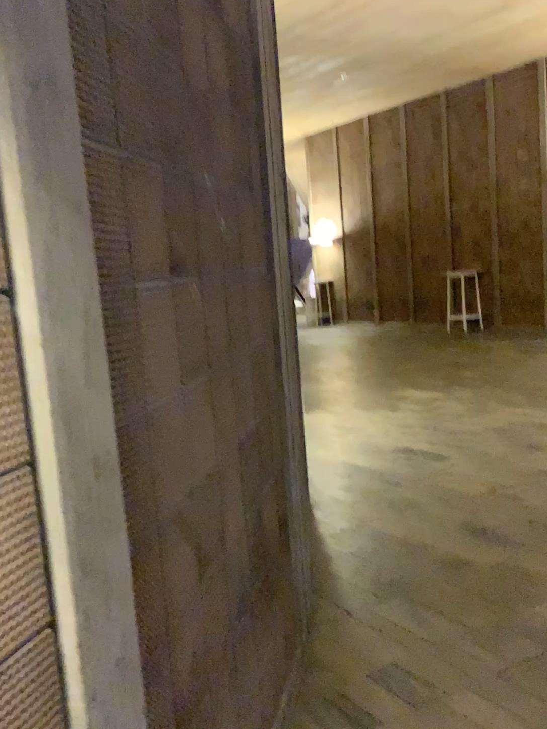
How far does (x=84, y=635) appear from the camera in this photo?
126 centimetres

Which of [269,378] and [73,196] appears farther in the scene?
[269,378]

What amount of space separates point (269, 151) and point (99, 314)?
6.62 ft

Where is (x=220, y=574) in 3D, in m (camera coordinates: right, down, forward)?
(-0.14, 0.58, 2.18)

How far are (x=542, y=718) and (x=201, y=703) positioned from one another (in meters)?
1.33

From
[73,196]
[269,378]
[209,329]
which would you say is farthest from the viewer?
[269,378]

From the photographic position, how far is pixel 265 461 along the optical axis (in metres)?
2.87

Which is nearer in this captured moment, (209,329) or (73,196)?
(73,196)

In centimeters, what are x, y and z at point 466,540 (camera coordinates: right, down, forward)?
(102, 93, 423)

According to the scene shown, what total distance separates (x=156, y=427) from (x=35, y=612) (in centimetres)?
61

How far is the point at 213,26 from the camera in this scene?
241 cm

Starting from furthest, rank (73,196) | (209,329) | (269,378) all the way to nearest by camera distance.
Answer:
(269,378) > (209,329) > (73,196)

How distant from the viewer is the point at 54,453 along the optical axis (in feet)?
3.95

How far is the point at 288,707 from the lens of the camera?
2770 millimetres

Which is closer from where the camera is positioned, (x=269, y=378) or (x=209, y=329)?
(x=209, y=329)

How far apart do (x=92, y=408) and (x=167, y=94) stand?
3.00ft

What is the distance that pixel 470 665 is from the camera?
2993 mm

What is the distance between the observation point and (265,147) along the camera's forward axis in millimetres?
3177

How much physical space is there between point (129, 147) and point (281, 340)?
163 cm

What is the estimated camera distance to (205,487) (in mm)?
2092

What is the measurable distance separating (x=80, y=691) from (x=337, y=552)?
120 inches

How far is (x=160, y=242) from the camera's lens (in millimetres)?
1812

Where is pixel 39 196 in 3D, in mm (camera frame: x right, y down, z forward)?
(-349, -249, 1198)
